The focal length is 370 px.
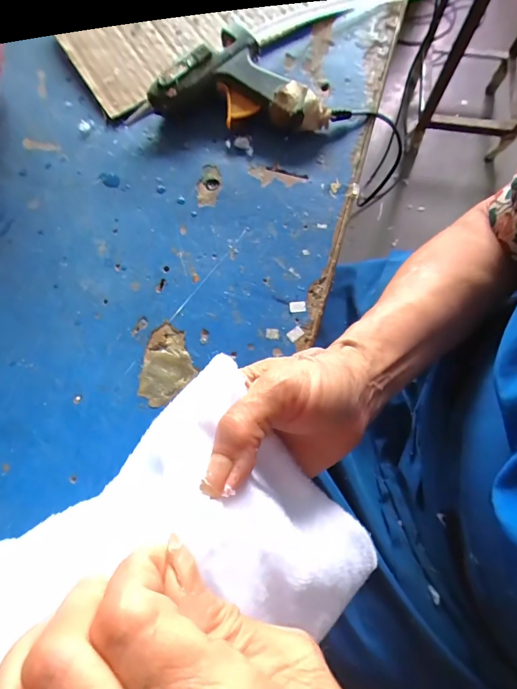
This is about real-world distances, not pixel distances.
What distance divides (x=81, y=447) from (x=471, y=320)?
293mm

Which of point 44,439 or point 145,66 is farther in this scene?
point 145,66

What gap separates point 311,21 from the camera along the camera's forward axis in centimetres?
36.5

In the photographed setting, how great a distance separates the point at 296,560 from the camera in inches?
6.41

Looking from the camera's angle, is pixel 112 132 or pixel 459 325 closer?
pixel 459 325

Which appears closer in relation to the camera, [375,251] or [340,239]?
[340,239]

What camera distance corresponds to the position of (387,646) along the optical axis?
276mm

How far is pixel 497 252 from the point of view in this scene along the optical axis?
0.27 m

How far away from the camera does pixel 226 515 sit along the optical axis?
0.483ft

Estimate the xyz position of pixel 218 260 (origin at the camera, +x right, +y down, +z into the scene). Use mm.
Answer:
(-32, -68, 300)

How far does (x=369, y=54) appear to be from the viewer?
0.34 metres

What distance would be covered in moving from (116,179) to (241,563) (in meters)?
0.31

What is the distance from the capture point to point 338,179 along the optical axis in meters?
0.32

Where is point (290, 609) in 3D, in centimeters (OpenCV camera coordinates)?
(1.3, 11.2, 15.8)

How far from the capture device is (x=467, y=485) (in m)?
0.26

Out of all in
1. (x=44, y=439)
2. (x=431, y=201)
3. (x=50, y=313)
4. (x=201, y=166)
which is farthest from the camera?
(x=431, y=201)

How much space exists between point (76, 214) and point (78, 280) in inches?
2.42

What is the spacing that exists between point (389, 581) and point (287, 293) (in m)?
0.23

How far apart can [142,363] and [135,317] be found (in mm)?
37

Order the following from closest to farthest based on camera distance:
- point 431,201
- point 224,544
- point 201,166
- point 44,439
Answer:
point 224,544 → point 44,439 → point 201,166 → point 431,201

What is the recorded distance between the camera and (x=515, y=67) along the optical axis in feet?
3.01

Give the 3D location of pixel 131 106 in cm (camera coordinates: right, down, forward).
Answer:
(-11.4, -21.5, 33.8)

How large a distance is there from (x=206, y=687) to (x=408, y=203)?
1.17m
